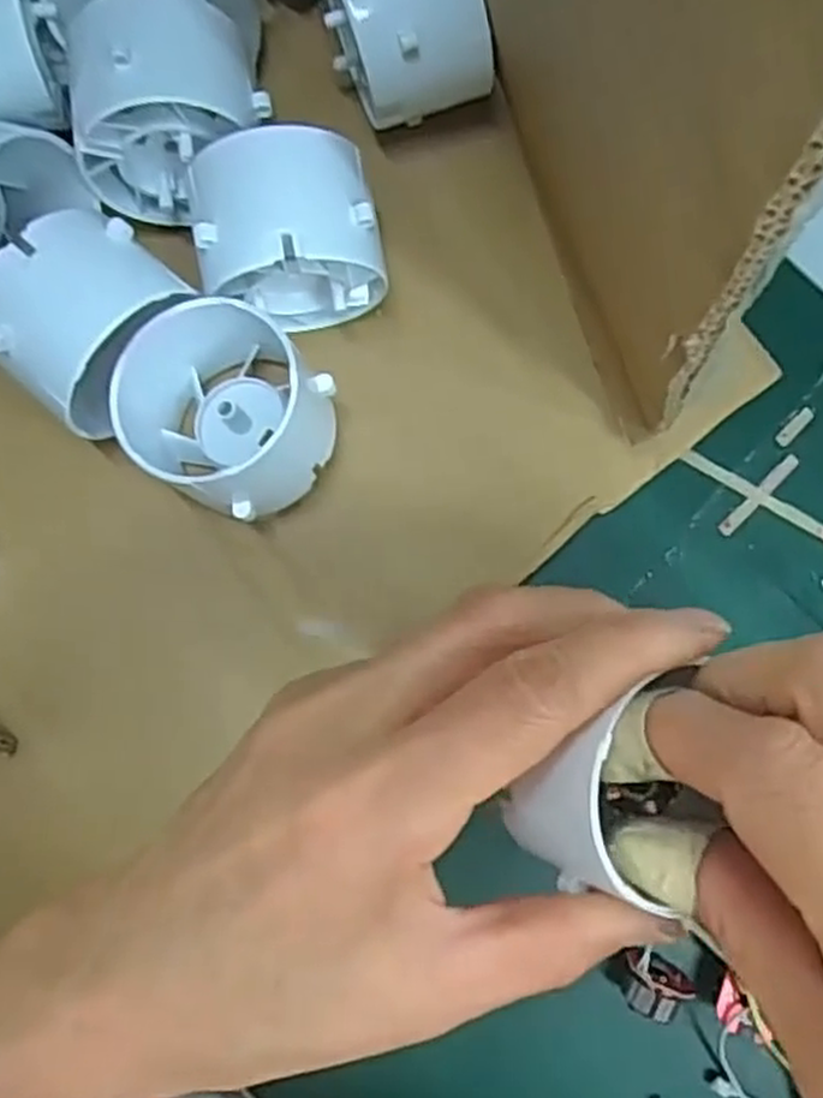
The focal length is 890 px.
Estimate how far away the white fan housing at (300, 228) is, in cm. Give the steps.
Opposite edges: (290, 123), (290, 333)
Real size ≈ 5.6 cm
Size in pixels = 333 − 123 = 210 px
Depth = focal length × real size ÷ size in pixels = 890 × 5.6 ÷ 210 = 23.7 cm
